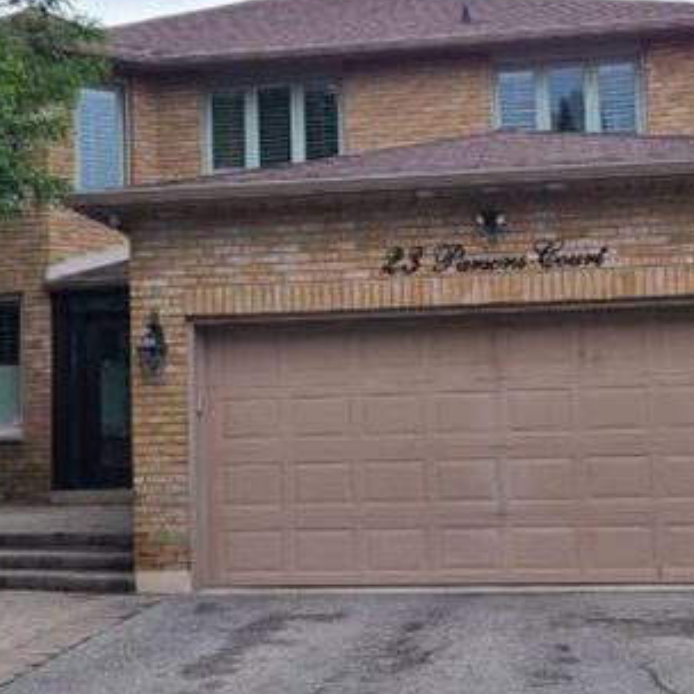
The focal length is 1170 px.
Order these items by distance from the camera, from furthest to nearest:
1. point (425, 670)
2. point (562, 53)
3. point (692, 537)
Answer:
1. point (562, 53)
2. point (692, 537)
3. point (425, 670)

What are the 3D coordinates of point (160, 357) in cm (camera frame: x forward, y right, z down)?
(693, -109, 6)

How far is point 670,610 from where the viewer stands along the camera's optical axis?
579 centimetres

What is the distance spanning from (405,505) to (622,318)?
1618 mm

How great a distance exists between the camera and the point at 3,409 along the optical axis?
995 cm

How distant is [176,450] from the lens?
686 cm

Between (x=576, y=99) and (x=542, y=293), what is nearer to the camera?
(x=542, y=293)

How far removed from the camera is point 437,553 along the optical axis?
6568mm

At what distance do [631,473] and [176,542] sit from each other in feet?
8.55

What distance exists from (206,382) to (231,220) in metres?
0.97

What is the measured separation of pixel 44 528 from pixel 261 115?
458cm

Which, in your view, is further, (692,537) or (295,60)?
(295,60)

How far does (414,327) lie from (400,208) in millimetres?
707

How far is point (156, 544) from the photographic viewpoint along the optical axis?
22.4 ft

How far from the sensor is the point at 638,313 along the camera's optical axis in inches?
259

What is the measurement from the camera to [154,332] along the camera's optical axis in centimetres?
695

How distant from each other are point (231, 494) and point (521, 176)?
246cm

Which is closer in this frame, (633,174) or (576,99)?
(633,174)

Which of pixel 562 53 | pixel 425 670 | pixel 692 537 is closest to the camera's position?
pixel 425 670

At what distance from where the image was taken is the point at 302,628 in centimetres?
572

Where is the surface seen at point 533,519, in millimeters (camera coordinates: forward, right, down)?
(6507, 1037, 959)

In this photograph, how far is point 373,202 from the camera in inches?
270

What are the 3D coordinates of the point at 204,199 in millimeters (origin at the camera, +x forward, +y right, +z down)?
(6874, -834, -863)
